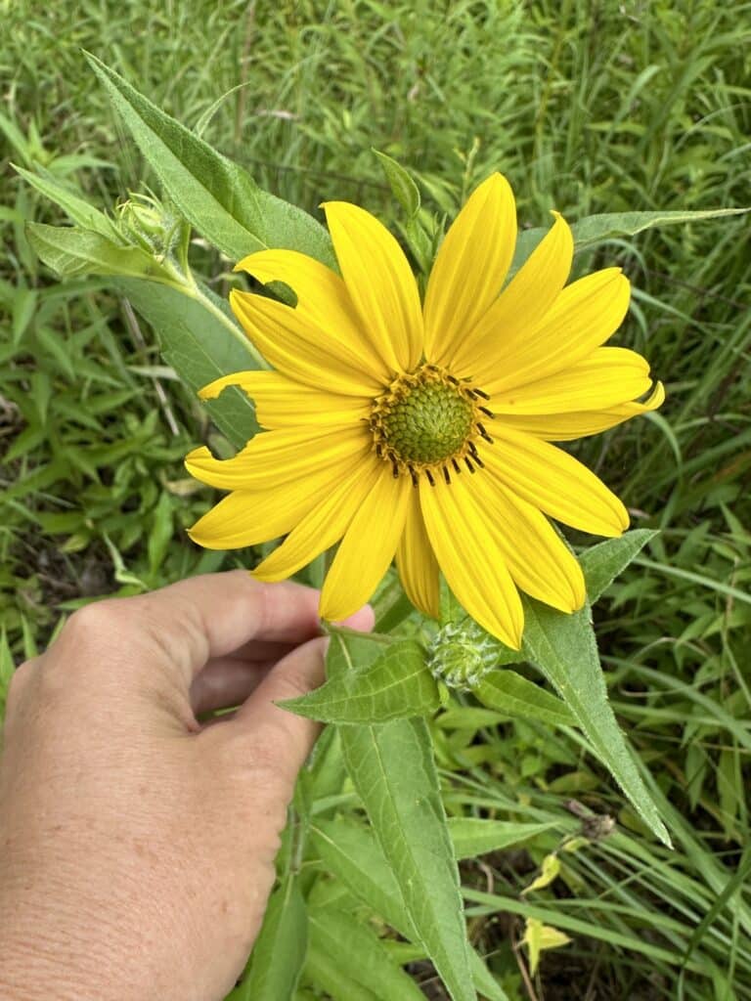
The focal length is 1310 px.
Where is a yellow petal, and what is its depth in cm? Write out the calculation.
Position in the image: (468, 266)
Edges: (432, 361), (505, 178)
Size in the image = sqrt((505 - 432)^2 + (361 - 178)^2) = 197 px
Actual size: about 3.8 cm
Depth = focal length * actual size / size in the image = 1310 * 3.8 / 197 = 25.3 cm
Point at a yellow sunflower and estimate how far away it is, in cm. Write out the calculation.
Position in the image: (426, 414)
Edges: (210, 546), (627, 282)
Size in the image = sqrt((627 - 210)^2 + (546 - 282)^2) = 494 px
Actual size: about 10.1 cm
Depth = focal length * actual size / size in the image = 1310 * 10.1 / 494 = 26.8 cm
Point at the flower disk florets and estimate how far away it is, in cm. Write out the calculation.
Position in the image: (425, 421)
Edges: (374, 442), (483, 394)
Size in the image = sqrt((483 - 374)^2 + (442 - 394)^2) = 119 px
Actual size: about 2.5 cm
Depth = focal length * actual size / size in the image = 1310 * 2.5 / 119 = 27.5 cm
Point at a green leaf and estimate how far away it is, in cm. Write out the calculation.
Position in the image: (211, 183)
Edges: (85, 53), (333, 265)
Size in the image = sqrt((333 - 85)^2 + (265 - 53)^2) = 326 px
Actual size: about 6.3 cm
Depth = focal length * actual size / size in the image = 1310 * 6.3 / 326 = 25.3 cm
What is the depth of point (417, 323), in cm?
26.3
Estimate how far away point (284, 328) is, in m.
0.250
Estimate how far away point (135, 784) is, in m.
0.284
